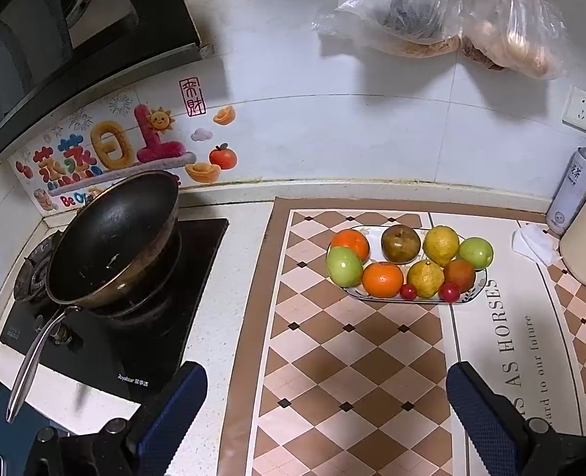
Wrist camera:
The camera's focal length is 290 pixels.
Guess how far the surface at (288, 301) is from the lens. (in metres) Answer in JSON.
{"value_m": 0.462}

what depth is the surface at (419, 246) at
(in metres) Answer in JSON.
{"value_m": 0.444}

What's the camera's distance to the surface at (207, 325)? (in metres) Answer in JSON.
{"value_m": 0.451}

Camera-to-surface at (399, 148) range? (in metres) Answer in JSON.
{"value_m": 0.528}

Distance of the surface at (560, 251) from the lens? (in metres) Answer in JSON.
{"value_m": 0.442}

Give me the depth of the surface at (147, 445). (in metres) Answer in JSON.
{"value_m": 0.060}

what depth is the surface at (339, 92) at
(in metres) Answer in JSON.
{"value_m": 0.467}

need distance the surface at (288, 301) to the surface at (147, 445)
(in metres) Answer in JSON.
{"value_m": 0.406}

